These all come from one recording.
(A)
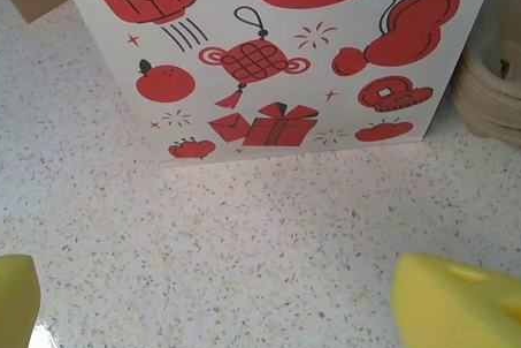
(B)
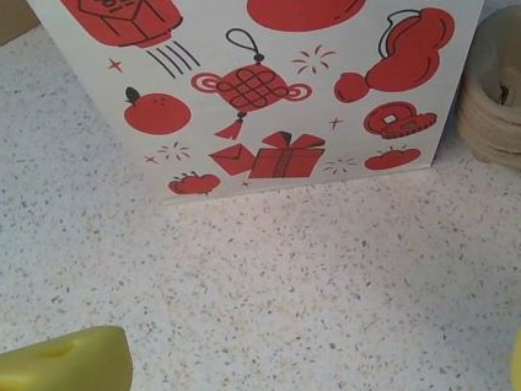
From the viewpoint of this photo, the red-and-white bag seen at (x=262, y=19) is 223 mm away.
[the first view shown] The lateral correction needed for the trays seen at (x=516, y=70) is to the right.
